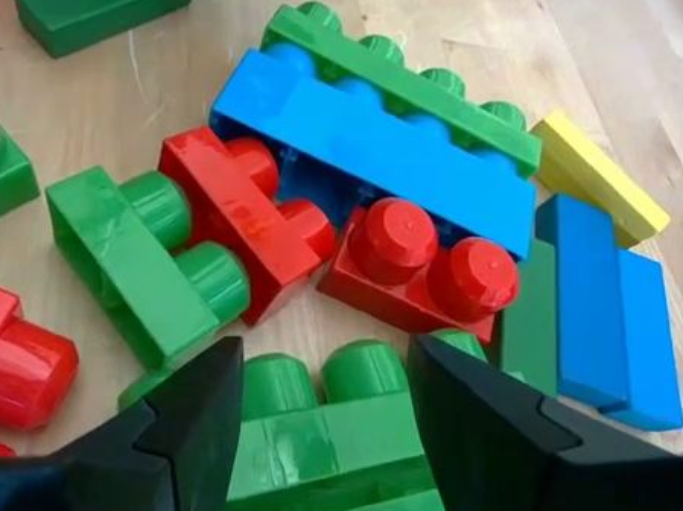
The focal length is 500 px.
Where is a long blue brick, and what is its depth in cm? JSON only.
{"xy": [359, 155], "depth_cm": 18.1}
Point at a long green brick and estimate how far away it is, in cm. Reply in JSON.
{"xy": [168, 297], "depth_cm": 14.2}
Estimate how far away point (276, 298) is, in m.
0.157
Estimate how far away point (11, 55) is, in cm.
19.9
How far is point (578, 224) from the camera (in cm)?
21.8
